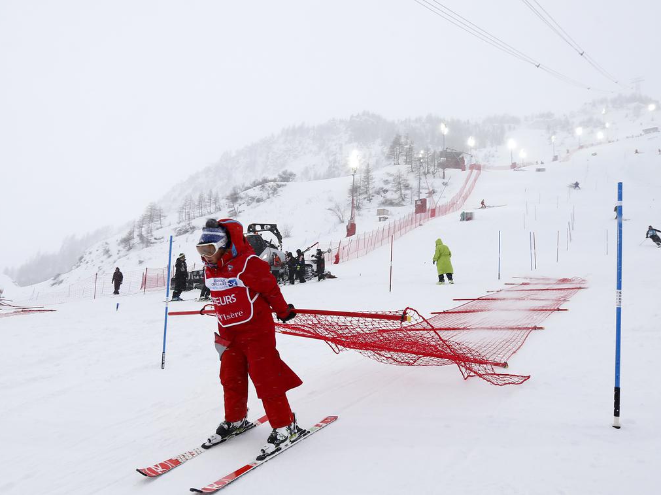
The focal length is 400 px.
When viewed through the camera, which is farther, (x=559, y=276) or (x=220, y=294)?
(x=559, y=276)

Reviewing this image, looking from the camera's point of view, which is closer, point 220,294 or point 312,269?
point 220,294

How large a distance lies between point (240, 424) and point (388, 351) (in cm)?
150

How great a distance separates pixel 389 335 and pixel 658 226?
23281 mm

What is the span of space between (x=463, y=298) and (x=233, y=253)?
27.9ft

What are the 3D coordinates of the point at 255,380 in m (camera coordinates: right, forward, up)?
(-0.55, 2.95, -0.99)

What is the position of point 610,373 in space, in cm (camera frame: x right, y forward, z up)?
(290, 398, -131)

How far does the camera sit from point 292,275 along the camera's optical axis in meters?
15.8

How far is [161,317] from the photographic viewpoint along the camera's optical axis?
9.33 metres

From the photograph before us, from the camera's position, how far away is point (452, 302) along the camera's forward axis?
9.68 m

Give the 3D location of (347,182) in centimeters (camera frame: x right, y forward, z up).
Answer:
(293, 6794, 1120)

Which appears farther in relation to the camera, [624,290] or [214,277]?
[624,290]

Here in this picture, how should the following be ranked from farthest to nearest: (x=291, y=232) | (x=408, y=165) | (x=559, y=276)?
(x=408, y=165), (x=291, y=232), (x=559, y=276)

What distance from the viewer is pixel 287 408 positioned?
3.03 metres

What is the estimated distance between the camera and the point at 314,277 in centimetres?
1728

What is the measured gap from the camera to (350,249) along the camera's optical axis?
29.2 meters

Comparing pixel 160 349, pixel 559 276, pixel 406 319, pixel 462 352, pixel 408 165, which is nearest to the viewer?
pixel 406 319

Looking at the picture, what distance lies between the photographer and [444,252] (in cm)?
1295

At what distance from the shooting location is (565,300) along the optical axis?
8.11 metres

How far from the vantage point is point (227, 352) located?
3173 millimetres

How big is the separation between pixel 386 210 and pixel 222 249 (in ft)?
153

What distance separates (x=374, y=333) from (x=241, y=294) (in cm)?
174

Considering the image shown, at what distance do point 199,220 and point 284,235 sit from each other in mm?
28569
